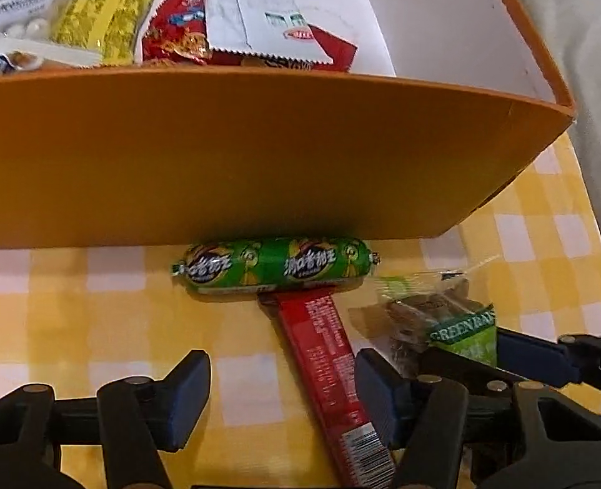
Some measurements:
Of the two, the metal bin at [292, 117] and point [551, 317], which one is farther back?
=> no metal bin visible
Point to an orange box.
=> [180, 169]
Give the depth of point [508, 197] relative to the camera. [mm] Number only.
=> 274
